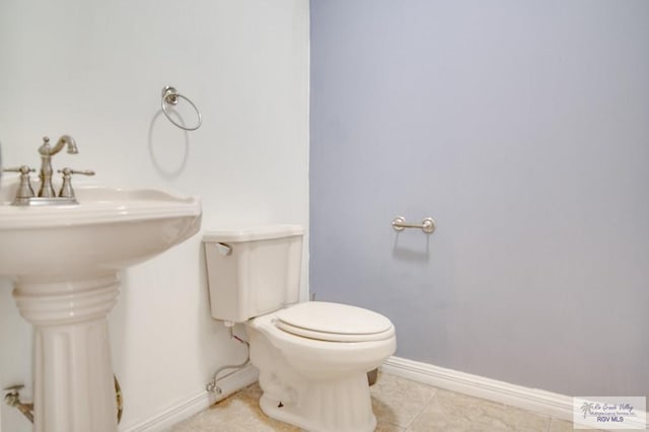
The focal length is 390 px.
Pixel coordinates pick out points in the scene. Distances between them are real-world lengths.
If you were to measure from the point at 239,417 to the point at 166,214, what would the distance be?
0.98 metres

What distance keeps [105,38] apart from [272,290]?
1.01 meters

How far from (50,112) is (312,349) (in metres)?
1.00

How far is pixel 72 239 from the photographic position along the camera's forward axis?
0.71 metres

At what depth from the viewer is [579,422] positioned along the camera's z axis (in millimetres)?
1395

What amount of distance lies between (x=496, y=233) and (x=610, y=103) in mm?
579

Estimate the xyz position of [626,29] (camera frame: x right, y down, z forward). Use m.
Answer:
(1.00, -0.62, 1.31)

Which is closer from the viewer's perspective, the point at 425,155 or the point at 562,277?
the point at 562,277

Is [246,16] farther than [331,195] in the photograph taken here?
No

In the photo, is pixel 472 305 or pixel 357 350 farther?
pixel 472 305

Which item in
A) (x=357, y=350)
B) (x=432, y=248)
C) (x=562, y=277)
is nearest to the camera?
(x=357, y=350)

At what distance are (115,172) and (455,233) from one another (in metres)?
1.28

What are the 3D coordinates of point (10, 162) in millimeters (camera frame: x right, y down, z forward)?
(-782, -133, 980)

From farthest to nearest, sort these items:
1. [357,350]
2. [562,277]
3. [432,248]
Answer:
[432,248] → [562,277] → [357,350]

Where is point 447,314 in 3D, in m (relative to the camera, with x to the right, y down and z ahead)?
(0.52, 0.42, 1.66)

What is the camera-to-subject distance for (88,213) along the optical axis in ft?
2.32

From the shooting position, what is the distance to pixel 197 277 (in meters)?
1.47

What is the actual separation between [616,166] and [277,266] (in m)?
1.25

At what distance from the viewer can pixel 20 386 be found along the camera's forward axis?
101 cm

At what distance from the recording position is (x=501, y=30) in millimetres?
1519

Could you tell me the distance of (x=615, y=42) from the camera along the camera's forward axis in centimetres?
132

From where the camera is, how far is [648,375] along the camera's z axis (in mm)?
1305

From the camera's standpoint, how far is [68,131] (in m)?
1.09
